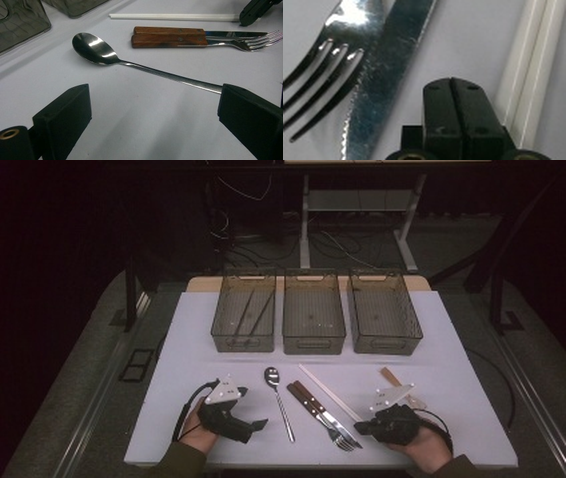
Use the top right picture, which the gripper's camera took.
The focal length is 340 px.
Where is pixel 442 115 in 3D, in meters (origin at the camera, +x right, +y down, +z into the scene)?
(0.004, 0.008, 0.079)

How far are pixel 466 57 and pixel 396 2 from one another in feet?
0.108

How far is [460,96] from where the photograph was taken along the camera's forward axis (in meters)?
0.086

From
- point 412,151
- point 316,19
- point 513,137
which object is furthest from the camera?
point 316,19

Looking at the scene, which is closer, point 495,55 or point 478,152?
point 478,152

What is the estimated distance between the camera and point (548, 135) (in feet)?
0.352

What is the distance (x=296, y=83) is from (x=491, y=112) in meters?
0.075

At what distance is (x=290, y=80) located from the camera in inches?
4.82

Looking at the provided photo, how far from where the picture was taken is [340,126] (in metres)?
0.115

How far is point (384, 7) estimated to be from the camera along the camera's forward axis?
12.8 cm

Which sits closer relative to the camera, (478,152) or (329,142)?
(478,152)

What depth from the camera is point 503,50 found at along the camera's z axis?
0.119 m

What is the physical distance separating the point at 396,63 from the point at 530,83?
0.148 feet

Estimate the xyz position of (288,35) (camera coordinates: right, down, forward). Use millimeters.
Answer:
(-53, -17, 131)

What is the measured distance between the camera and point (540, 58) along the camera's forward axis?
116mm

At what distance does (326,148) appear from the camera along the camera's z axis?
0.113 meters

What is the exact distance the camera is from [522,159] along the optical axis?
6.9cm

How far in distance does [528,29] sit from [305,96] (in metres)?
0.082

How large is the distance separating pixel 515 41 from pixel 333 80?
6.4 centimetres

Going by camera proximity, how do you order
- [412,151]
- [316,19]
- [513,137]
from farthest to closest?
1. [316,19]
2. [513,137]
3. [412,151]

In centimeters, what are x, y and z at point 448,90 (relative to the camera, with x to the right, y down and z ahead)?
(0.6, 0.3, 9.0)

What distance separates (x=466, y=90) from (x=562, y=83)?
41mm
